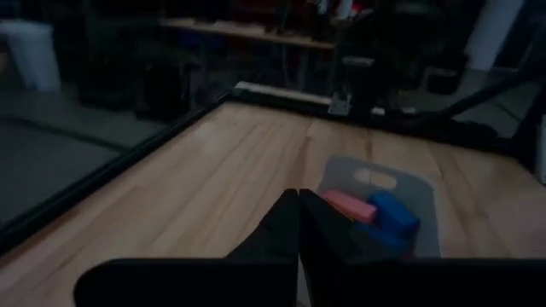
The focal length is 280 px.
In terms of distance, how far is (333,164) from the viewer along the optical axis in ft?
1.219

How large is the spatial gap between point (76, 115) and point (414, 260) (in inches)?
120.79

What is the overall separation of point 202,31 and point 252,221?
2879mm

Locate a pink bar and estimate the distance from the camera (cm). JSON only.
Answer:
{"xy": [349, 205], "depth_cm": 36.4}

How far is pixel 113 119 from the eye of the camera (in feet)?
8.102

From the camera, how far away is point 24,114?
2.394m

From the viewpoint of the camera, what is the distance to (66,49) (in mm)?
2821

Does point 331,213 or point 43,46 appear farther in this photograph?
point 43,46

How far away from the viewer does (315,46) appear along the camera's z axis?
2568 mm

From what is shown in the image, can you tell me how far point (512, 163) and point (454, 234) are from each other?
1.197ft

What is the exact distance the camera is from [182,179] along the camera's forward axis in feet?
1.457

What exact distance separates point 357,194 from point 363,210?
36 mm

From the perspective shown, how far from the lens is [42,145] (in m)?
2.010

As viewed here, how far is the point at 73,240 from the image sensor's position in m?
0.319

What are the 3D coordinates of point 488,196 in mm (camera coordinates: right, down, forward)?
(380, 72, 486)

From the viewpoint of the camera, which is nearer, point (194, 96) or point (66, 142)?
point (66, 142)

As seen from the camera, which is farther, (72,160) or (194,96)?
(194,96)

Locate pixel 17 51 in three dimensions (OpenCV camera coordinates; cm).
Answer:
(-247.9, -100.7, 263.6)
